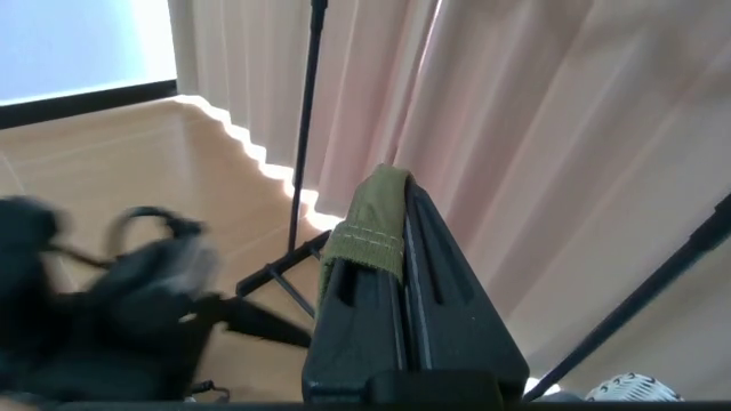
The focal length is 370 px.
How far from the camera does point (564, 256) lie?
0.86m

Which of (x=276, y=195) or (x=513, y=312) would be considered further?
(x=276, y=195)

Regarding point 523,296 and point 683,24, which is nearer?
point 683,24

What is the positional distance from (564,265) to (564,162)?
263 millimetres

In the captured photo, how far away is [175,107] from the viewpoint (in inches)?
70.59

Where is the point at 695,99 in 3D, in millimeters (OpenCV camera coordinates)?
(529, -175, 595)

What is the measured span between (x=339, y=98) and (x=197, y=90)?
1135 mm

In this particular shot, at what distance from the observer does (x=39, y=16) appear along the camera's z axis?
140.3 centimetres

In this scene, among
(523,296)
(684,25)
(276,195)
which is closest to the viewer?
(684,25)

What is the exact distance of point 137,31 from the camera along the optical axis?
168.3 centimetres

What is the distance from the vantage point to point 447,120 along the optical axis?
3.065 ft

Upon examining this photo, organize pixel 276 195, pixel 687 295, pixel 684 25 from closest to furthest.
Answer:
pixel 684 25, pixel 687 295, pixel 276 195

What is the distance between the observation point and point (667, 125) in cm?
63.3

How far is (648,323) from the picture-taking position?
795 mm

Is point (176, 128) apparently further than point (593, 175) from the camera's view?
Yes

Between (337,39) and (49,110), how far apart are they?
54.24 inches

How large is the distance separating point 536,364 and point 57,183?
1.71 m

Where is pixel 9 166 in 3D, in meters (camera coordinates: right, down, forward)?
(-1.337, -0.157, 1.356)

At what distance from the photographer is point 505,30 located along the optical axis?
740 mm

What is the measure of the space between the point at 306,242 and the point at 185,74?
118.3 cm

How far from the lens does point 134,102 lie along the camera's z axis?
1791 millimetres

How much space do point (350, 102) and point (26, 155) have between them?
51.42 inches

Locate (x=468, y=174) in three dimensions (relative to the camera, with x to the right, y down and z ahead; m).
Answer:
(0.253, -0.083, 0.922)
